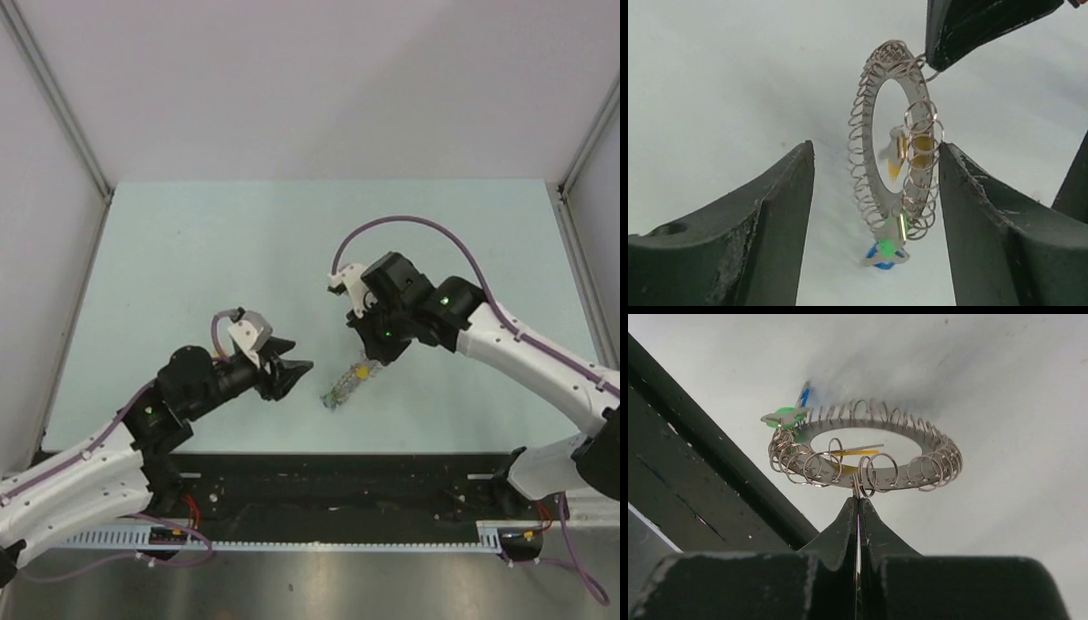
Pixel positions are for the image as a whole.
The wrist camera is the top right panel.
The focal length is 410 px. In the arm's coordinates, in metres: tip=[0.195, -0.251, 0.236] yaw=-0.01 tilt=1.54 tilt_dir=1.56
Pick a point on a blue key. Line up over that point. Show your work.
Blue key: at (883, 266)
Spot straight below the gripper: (851, 299)
Offset right in the image ~ 0.027 m
Offset up in the image ~ 0.026 m
Image right, in the arm's axes = (cos(yaw), sin(yaw)) = (cos(-0.01), sin(-0.01)) = (1.000, -0.010)
Image up, in the arm's axes = (-sin(yaw), cos(yaw)) = (0.010, 1.000)
Move = offset right * image right + offset up * image up = 0.027 * (1.000, -0.010) + 0.026 * (0.010, 1.000) = (0.027, 0.026) m
Goal = tip + move = (0.195, -0.251) + (0.027, 0.026) = (0.222, -0.225) m
Distance to move = sqrt(0.027**2 + 0.026**2) = 0.037 m
Lined up already (within 0.02 m)? 0.037 >= 0.02, so no
